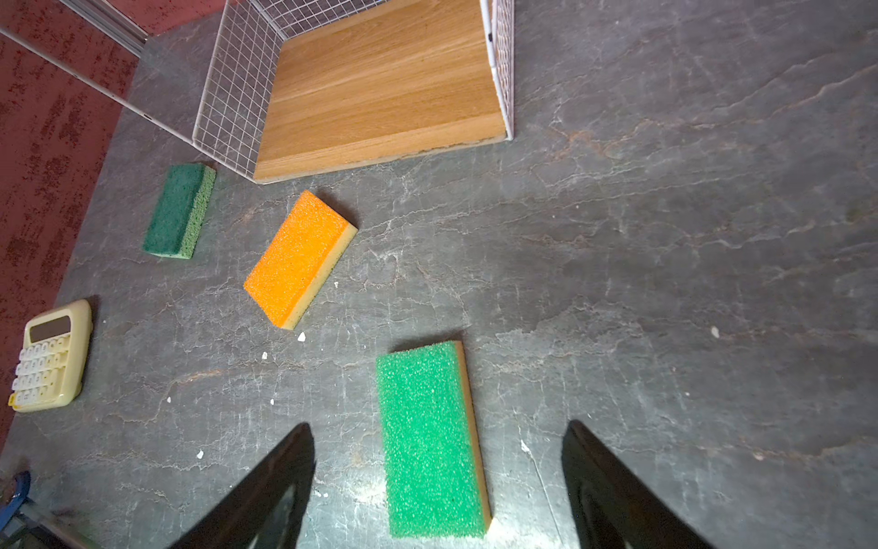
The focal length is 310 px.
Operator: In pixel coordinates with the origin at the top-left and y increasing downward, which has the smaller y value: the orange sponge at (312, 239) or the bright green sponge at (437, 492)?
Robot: The orange sponge.
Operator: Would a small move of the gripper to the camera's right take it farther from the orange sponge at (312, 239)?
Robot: Yes.
